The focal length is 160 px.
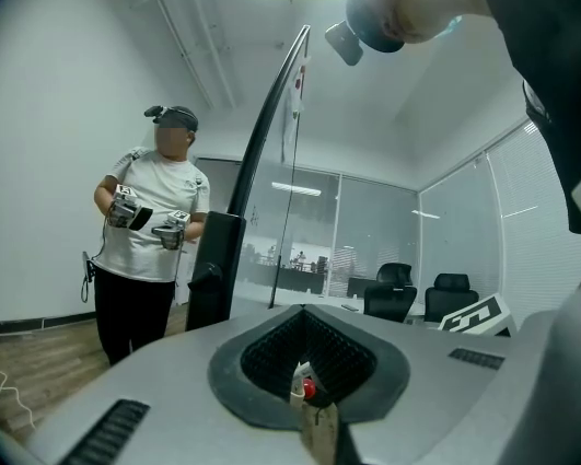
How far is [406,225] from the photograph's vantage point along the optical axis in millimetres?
2028

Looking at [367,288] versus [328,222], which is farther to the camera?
[328,222]

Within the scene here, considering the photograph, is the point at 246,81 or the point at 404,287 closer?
the point at 404,287

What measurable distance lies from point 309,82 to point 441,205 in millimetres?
2604

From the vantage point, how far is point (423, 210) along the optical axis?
76.63 inches

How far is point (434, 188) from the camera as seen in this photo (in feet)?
5.703

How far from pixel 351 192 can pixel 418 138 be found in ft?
5.340

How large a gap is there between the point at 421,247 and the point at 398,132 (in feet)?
6.568

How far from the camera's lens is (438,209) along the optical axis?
5.477 feet

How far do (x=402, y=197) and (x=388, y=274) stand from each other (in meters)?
1.482

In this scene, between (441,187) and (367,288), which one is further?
(441,187)

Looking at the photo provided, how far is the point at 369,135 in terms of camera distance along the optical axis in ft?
7.358

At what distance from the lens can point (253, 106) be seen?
2.432 metres

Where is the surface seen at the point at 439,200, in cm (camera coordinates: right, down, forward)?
(195.2, -40.4, 165.8)

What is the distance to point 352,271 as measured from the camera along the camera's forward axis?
1.991m

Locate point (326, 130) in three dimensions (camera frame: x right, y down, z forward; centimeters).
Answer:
(54.9, -160.9, 228.7)

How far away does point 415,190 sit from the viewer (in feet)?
6.798

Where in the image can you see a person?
(151, 241)
